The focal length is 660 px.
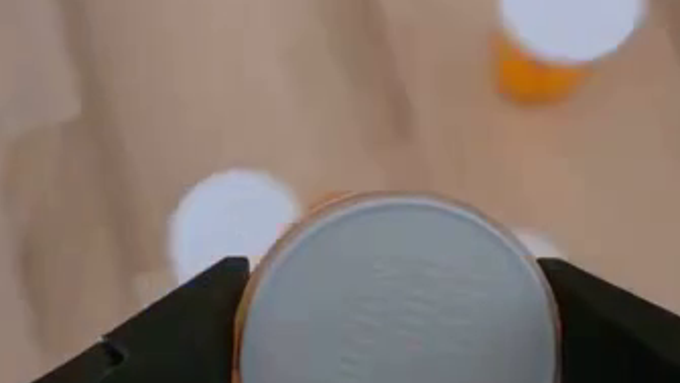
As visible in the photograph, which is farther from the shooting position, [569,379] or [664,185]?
[664,185]

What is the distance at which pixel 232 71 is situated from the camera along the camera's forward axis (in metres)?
0.291

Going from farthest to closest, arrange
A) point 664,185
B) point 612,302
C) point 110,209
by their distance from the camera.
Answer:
point 110,209 → point 664,185 → point 612,302

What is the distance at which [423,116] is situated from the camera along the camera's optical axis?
27.9 cm

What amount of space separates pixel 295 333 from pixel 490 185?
7.66 inches

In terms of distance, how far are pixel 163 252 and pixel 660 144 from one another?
8.31 inches

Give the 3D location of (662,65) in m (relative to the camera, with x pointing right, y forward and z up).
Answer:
(0.133, 0.271, 0.052)

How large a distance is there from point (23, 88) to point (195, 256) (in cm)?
15.1

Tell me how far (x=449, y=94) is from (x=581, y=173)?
0.063m

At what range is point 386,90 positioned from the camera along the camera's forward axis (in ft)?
0.926

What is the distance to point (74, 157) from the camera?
29.3 centimetres

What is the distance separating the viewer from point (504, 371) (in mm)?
93

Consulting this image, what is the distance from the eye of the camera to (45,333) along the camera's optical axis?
0.283 meters

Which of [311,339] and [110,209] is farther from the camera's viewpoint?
[110,209]

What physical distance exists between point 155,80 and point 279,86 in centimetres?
5.7

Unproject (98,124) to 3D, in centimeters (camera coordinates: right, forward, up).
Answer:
(-10.9, 29.4, 3.0)

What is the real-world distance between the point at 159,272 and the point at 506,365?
0.214 m

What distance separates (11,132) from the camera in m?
0.299

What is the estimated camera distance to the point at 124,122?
0.962ft

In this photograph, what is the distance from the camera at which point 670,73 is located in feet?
0.886

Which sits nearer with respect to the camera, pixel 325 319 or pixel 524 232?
pixel 325 319

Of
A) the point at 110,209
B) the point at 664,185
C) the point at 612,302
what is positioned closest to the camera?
the point at 612,302

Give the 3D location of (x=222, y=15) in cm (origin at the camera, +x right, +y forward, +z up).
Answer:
(-5.4, 29.9, 8.1)
